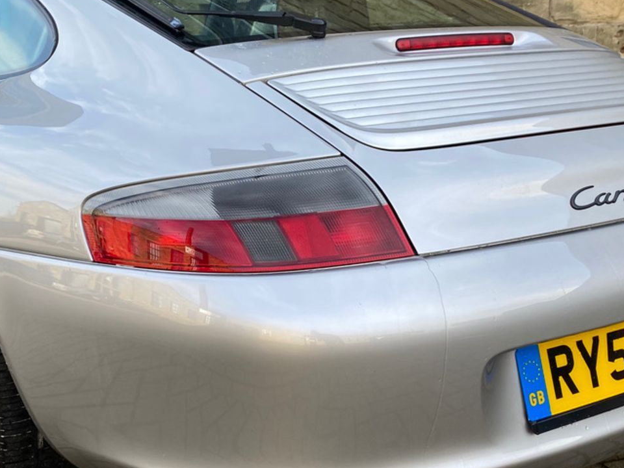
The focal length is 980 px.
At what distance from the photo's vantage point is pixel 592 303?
1.82 metres

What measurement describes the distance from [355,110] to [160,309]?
1.81 ft

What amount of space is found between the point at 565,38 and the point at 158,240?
4.55 ft

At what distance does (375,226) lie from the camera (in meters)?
1.73

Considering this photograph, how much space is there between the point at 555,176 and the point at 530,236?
15 centimetres

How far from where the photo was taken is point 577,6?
702 cm

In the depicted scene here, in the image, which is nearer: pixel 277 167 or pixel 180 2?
pixel 277 167

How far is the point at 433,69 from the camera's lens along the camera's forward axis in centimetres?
214

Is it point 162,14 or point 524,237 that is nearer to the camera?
point 524,237

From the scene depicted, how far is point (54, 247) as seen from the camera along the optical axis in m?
1.88

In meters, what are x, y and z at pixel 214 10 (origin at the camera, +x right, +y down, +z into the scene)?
(-0.23, -0.52, 2.31)

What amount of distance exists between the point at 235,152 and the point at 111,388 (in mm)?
501

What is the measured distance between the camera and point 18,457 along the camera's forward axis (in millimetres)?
2228

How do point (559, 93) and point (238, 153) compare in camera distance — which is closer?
point (238, 153)

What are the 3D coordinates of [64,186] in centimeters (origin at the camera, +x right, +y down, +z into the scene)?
(-48, -9, 190)

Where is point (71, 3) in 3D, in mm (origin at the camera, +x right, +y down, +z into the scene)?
(-566, -539, 2323)

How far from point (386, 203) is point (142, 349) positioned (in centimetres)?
51

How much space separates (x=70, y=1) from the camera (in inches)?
91.8

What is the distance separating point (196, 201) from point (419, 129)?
460mm

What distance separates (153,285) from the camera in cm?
172

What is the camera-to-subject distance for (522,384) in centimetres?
180
